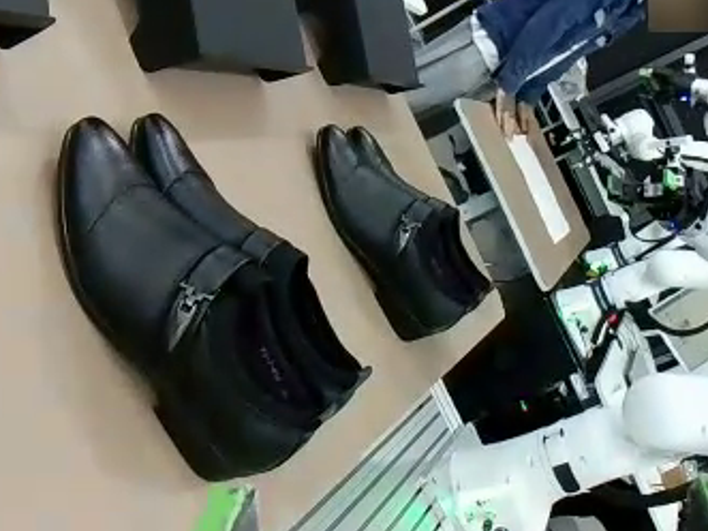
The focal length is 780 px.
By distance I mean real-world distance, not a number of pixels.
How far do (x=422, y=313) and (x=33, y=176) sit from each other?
0.482 metres

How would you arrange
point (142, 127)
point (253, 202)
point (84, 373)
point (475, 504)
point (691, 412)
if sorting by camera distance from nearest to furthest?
point (84, 373), point (142, 127), point (253, 202), point (691, 412), point (475, 504)

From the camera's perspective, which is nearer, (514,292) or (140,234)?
(140,234)

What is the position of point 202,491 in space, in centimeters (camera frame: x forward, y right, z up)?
(51.1, -10.7, -15.2)

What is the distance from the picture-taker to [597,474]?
1.026 metres

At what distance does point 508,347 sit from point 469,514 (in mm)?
1075

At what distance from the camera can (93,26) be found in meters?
0.627

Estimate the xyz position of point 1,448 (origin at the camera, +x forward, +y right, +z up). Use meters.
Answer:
(0.393, -0.198, -0.098)

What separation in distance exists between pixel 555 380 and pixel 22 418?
177.7 cm

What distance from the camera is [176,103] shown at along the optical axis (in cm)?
69.7

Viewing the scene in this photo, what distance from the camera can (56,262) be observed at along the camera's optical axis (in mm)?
493

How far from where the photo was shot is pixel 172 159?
58.2 centimetres

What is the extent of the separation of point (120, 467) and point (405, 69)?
32.26 inches

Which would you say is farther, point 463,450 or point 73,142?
point 463,450

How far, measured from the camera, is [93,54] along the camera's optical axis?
61.3cm

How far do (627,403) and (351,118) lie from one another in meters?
0.550

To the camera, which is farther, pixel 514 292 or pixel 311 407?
pixel 514 292

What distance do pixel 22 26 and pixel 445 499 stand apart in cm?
85.0

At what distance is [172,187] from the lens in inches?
22.55

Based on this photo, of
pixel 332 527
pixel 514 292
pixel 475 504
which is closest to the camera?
pixel 332 527

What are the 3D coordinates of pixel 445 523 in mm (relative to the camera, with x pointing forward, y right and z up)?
(1058, 124, -367)

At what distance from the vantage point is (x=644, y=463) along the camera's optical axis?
1.012m

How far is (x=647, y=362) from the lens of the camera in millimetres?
2696
